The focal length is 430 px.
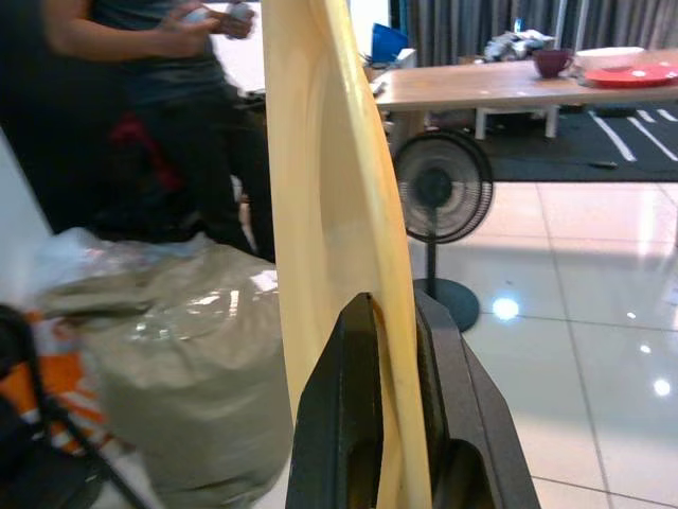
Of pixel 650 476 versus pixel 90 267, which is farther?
pixel 90 267

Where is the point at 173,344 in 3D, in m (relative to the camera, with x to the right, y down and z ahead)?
(-0.323, 0.183, 0.830)

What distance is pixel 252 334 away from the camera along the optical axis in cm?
88.2

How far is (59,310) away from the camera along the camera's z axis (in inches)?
35.60

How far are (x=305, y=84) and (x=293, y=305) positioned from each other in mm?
94

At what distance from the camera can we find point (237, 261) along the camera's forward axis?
3.461 feet

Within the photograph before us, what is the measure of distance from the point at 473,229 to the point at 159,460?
889 mm

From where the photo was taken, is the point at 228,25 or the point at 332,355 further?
the point at 228,25

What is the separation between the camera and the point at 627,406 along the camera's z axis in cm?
97.5

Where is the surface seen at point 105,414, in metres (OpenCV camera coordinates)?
(-0.445, 0.313, 0.812)

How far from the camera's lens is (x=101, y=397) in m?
0.804

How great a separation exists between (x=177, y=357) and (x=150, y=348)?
0.057 meters

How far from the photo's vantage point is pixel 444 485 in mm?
68

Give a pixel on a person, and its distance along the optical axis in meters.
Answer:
[159, 73], 1.030 meters

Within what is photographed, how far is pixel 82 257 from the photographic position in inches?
43.66

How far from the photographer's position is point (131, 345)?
0.827 meters

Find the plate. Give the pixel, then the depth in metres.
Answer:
(318, 160), 0.161 metres

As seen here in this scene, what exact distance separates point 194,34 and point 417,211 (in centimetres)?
67.4

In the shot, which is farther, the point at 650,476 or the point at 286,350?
the point at 650,476
